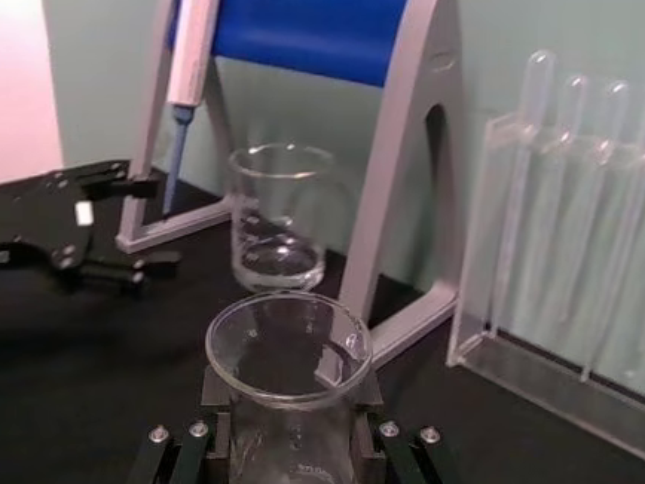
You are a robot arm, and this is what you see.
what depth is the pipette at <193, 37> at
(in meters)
That's 0.475 meters.
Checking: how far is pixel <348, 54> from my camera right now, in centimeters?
Around 40.3 centimeters.
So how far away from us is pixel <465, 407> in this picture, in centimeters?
It's roughly 41.6 centimeters from the lens.
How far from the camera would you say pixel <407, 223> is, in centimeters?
Roughly 54.6 centimeters from the viewpoint.
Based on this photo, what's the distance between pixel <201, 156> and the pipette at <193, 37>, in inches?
Roughly 10.9 inches.
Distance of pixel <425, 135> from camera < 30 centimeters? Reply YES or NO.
NO
